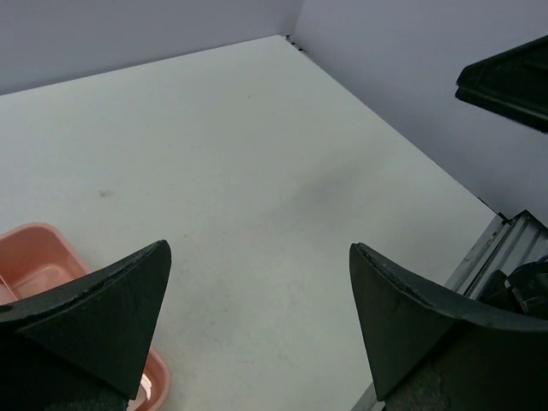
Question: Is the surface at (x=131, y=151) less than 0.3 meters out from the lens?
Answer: no

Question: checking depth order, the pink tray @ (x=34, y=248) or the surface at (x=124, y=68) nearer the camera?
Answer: Should be the pink tray @ (x=34, y=248).

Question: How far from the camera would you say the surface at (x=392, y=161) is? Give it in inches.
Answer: Maybe 28.4 inches.

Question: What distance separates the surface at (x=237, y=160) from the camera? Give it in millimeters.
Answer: Roughly 601 millimeters.

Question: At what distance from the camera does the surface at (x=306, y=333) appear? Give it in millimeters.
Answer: Estimated at 454 millimeters.

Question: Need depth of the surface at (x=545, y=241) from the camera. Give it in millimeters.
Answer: Roughly 702 millimeters from the viewpoint.

